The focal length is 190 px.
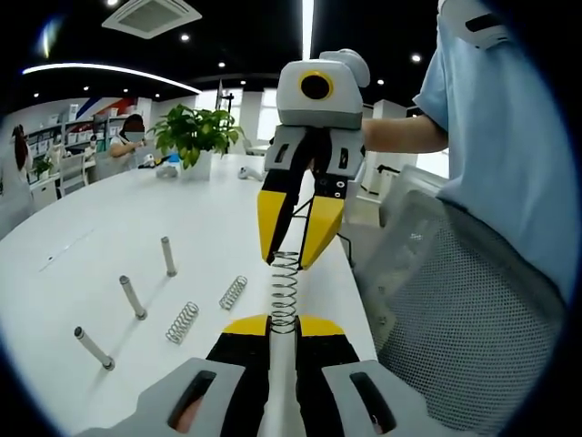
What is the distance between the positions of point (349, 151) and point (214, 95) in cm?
619.0

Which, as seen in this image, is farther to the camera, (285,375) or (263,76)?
(263,76)

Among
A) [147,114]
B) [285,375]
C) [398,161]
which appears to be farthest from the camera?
[147,114]

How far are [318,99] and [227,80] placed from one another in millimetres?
5735

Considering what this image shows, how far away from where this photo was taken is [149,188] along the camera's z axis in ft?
1.92

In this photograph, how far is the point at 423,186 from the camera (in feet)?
2.65

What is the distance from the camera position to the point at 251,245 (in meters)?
0.34

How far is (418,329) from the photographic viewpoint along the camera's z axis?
0.16 m

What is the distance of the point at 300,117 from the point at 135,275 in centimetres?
29.5

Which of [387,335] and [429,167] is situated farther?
[429,167]

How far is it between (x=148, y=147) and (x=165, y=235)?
44.59 inches

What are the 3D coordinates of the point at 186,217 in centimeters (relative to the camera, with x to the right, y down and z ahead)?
(-23.0, -1.9, 40.7)

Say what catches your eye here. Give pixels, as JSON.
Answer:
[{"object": "spring", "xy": [283, 288]}]

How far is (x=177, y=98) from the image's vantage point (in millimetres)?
4459

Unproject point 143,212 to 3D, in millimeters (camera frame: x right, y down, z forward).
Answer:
(-368, -33, 399)

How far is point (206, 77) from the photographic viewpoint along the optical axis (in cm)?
372.1

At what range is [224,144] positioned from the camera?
726 mm

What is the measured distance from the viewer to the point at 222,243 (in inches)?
12.86
